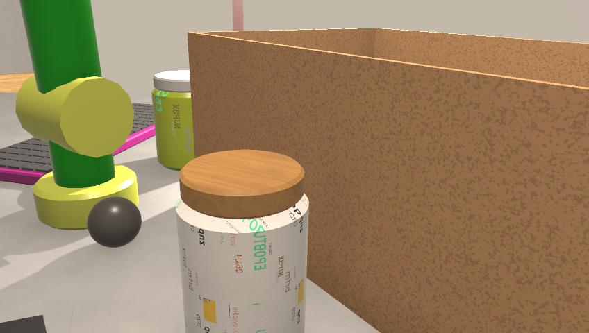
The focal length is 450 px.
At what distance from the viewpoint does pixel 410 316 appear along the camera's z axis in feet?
0.86

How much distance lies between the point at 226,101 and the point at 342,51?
211 mm

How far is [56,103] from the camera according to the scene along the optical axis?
36.6 cm

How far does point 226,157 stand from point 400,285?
0.13m

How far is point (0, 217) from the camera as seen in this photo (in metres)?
0.43

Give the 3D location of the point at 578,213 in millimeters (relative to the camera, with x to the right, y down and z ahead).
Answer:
(113, 19, 177)

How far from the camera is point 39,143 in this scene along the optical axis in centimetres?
59.1

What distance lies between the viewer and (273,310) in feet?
0.77

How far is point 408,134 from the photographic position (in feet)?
0.78

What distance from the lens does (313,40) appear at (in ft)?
1.68

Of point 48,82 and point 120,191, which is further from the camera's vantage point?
point 120,191

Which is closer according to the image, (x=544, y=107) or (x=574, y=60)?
(x=544, y=107)

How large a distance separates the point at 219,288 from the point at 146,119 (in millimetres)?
549

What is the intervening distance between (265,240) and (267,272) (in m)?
0.02

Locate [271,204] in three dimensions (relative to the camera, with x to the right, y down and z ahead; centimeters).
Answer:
(-1.1, 1.8, 21.6)

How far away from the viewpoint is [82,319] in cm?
29.3

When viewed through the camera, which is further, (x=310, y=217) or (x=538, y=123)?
(x=310, y=217)
